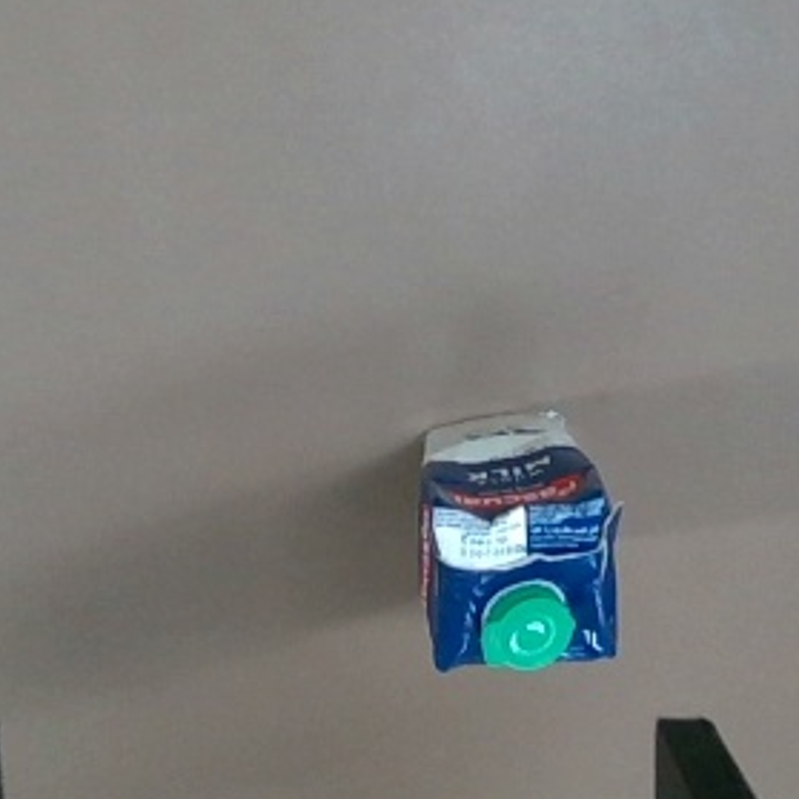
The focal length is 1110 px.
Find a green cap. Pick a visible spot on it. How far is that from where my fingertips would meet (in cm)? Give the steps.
Where the fingertips would meet: at (328, 740), depth ≈ 16.4 cm
Green cap: at (525, 620), depth ≈ 40.4 cm
Forward = object depth − fingertip depth = 40.4 − 16.4 = 24.0 cm
Right of the fingertips ≈ 5.6 cm
Down from the fingertips ≈ 4.4 cm
Total distance = √(forward² + right² + down²) = √(24.0² + 5.6² + 4.4²) = 25.0 cm
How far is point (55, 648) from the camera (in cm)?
63.2
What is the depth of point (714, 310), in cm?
58.5
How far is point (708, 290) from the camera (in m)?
0.583
